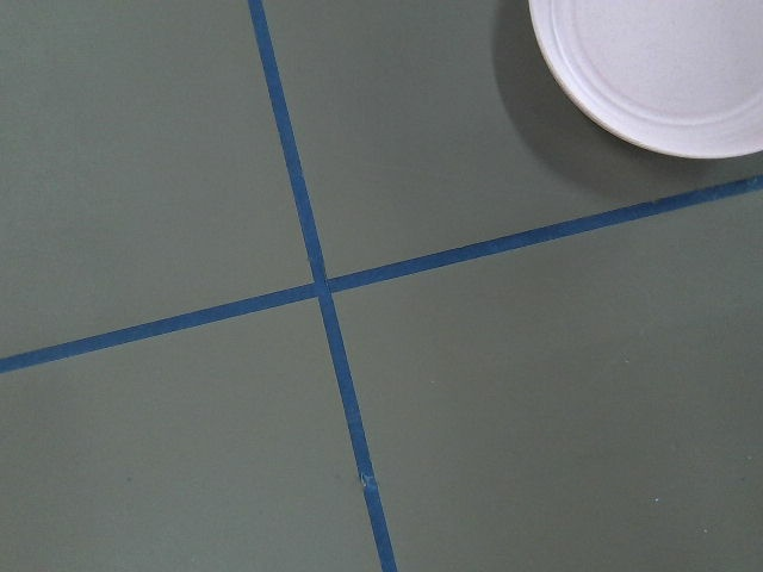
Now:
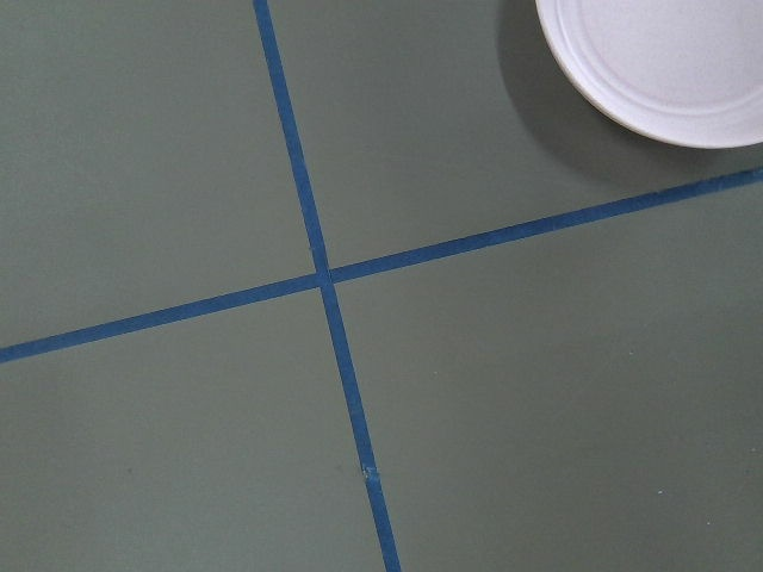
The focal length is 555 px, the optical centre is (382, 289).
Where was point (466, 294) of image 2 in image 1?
[463, 304]
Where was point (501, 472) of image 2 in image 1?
[498, 481]
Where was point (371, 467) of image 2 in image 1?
[369, 476]
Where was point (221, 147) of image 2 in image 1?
[219, 158]
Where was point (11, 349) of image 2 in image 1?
[11, 359]
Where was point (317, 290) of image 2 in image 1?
[315, 299]
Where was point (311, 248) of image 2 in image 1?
[309, 258]
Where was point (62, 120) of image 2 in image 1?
[62, 132]
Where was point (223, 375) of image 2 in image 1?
[222, 385]
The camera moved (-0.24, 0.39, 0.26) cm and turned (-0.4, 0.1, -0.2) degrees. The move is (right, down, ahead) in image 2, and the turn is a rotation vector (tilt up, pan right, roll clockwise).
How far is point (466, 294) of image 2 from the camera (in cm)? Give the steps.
Match in image 1: (463, 304)
Lens distortion: small
With the camera's turn undone = (463, 304) rotated by (0.4, -0.1, 0.2) degrees = (462, 300)
Disparity in y = 300 - 294 = 6 px, too small to triangulate
Estimated depth: about 38.0 cm
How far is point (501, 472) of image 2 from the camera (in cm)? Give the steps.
Match in image 1: (498, 481)
Lens distortion: small
With the camera's turn undone = (498, 481) rotated by (0.4, -0.1, 0.2) degrees = (496, 477)
Disparity in x = 496 - 501 = -5 px, too small to triangulate
Estimated depth: about 37.7 cm
